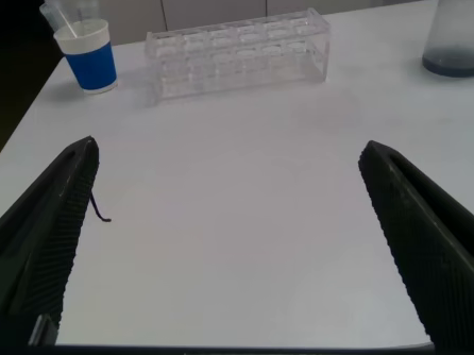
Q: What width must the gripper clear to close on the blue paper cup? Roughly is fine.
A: The blue paper cup: about 0.06 metres.
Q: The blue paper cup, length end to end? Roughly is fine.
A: About 0.10 metres.
